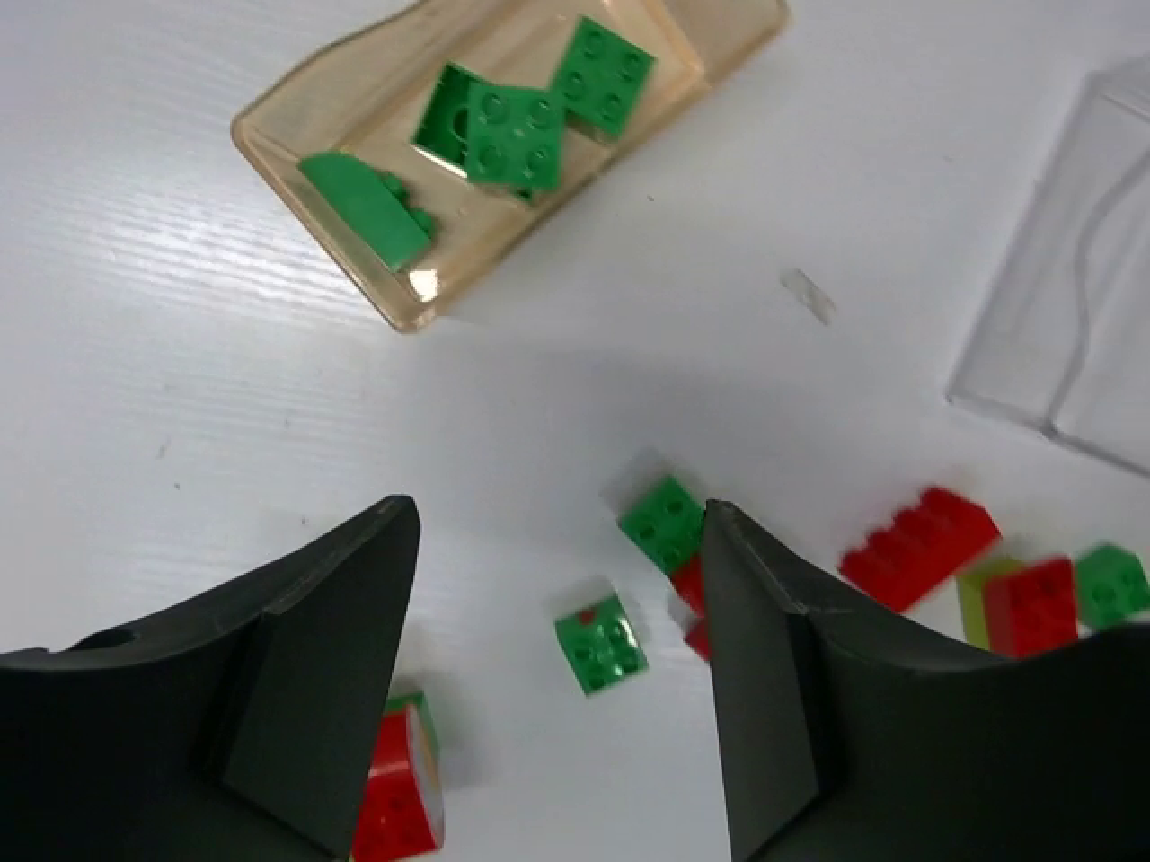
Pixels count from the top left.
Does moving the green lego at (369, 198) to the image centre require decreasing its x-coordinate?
No.

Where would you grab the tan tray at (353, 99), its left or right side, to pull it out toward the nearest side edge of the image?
Left.

